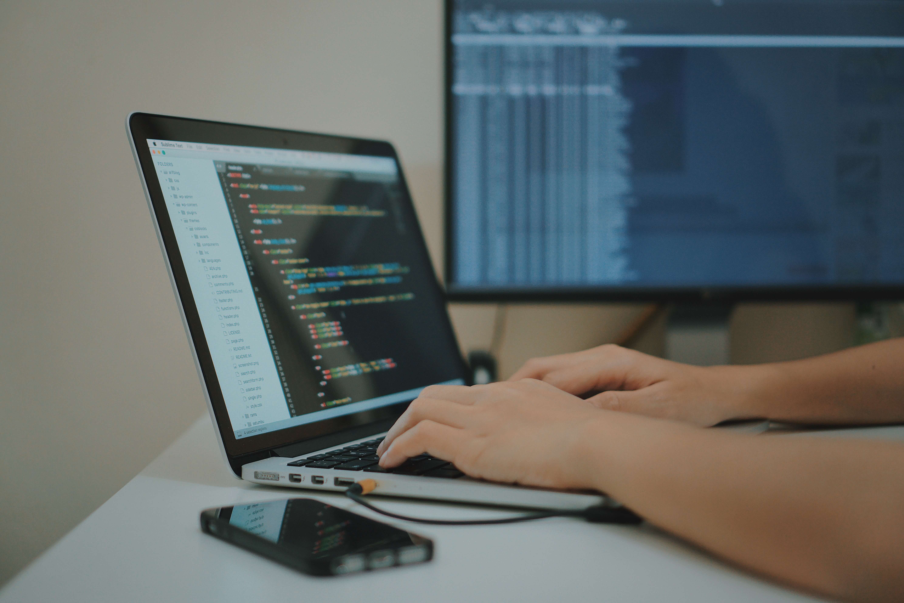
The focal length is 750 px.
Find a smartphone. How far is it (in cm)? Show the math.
Location: (315, 536)
Edge pixels: (201, 518), (432, 554)
Size in the image = sqrt((432 - 201)^2 + (554 - 518)^2) = 234 px
Real size: about 9.9 cm
Depth = focal length * real size / size in the image = 750 * 9.9 / 234 = 31.7 cm
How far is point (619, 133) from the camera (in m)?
0.70
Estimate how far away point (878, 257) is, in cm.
71.0
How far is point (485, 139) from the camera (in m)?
0.70
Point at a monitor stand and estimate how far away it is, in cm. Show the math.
Location: (699, 334)
Edge pixels: (665, 336), (728, 333)
Size in the image = sqrt((728 - 665)^2 + (336 - 333)^2) = 63 px
Real size: about 6.0 cm
Depth = focal length * real size / size in the image = 750 * 6.0 / 63 = 71.4 cm
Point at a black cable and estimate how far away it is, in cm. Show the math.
Location: (587, 513)
Edge pixels: (345, 494), (641, 519)
Size in the image = sqrt((641 - 345)^2 + (519 - 494)^2) = 297 px
Real size: about 13.7 cm
Depth = focal length * real size / size in the image = 750 * 13.7 / 297 = 34.6 cm
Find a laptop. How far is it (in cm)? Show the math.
Location: (307, 305)
Edge pixels: (192, 120), (445, 500)
Size in the image = sqrt((445 - 192)^2 + (500 - 120)^2) = 457 px
Real size: about 28.5 cm
Depth = focal length * real size / size in the image = 750 * 28.5 / 457 = 46.8 cm
